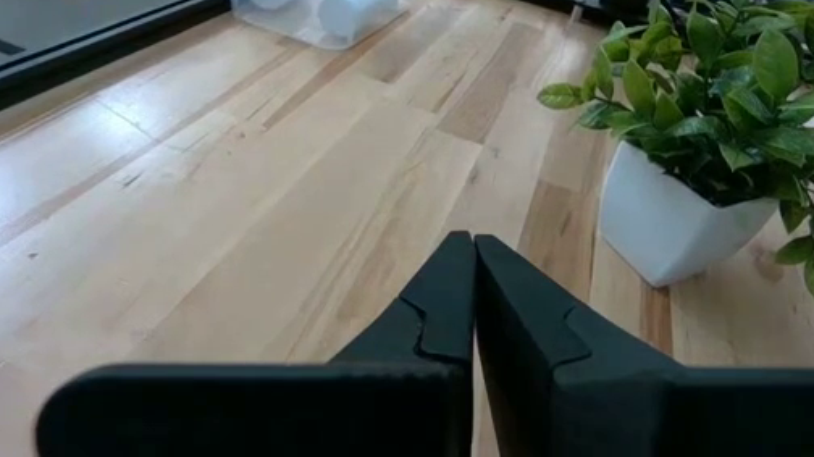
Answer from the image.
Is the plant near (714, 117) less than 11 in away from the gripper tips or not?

Yep.

